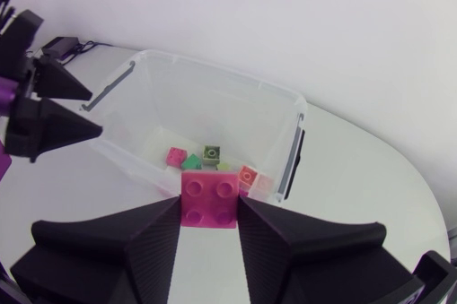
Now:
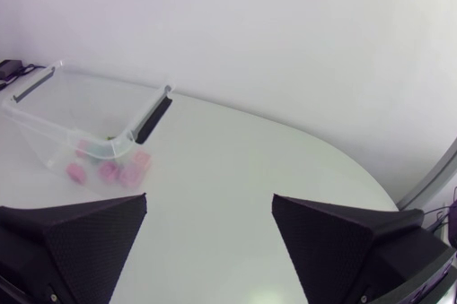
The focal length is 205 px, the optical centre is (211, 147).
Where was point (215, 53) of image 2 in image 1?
[321, 52]
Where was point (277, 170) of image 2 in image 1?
[368, 192]
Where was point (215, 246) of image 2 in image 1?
hidden
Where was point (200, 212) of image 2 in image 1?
hidden
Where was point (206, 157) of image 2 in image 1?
[309, 173]
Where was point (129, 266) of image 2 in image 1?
[229, 292]
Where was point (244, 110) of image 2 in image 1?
[339, 115]
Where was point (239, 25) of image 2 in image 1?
[350, 27]
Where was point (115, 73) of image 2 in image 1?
[224, 79]
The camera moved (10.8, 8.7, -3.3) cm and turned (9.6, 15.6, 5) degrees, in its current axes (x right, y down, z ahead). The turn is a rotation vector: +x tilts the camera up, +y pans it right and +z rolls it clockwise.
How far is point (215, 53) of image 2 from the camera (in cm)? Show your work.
Match in image 1: (321, 52)
Lens distortion: too large to triangulate
Depth ≈ 50.9 cm
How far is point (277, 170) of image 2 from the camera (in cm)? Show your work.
Match in image 1: (368, 192)
Lens distortion: too large to triangulate
Depth ≈ 45.5 cm
